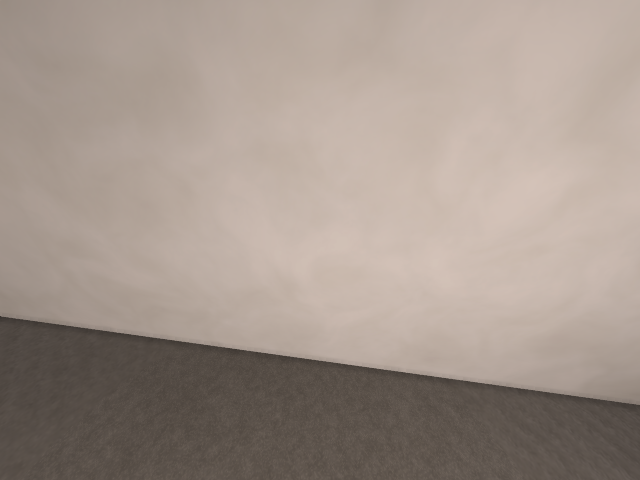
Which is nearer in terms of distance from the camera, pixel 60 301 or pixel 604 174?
pixel 604 174

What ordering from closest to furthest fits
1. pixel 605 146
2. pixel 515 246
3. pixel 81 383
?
pixel 605 146
pixel 515 246
pixel 81 383

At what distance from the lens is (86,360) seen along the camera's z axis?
1.30 metres

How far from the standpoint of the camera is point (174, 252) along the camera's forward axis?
1043 mm

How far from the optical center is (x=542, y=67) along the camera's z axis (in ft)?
1.93

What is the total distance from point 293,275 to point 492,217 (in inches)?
31.50

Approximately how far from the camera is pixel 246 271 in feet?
3.50

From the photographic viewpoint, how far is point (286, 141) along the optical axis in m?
0.74

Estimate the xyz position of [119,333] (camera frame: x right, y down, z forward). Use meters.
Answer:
(-1.249, 0.583, 1.450)

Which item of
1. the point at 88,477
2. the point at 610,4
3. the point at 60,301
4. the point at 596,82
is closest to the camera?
the point at 610,4

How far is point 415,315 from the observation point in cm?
112.6

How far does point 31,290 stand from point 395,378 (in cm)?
212.0

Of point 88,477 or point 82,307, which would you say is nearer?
point 88,477

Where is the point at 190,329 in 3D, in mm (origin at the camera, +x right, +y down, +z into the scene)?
(-758, 524, 1363)

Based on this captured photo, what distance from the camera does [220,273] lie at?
3.573ft

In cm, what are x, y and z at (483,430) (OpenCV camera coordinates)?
(84.0, 97.8, 119.6)

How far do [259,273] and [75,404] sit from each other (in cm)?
112.2

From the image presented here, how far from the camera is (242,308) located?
121.5cm

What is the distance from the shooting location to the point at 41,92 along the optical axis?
2.382 ft

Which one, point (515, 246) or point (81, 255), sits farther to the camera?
point (81, 255)

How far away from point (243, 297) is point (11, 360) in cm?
135.4

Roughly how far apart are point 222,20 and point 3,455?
1.85 meters

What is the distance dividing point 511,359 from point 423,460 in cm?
68.7
